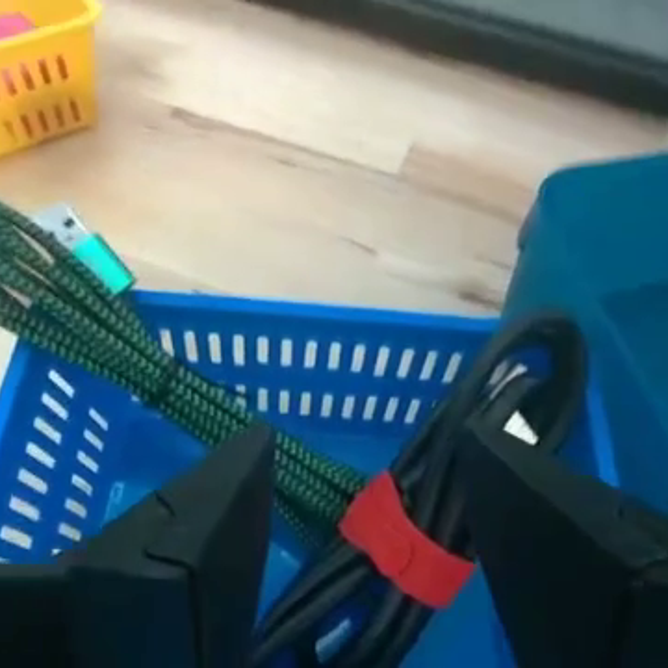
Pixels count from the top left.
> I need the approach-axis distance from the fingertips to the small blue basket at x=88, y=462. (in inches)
2.5 in
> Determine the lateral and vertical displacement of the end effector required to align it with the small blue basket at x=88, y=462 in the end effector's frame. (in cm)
7.9 cm left, then 4.5 cm down
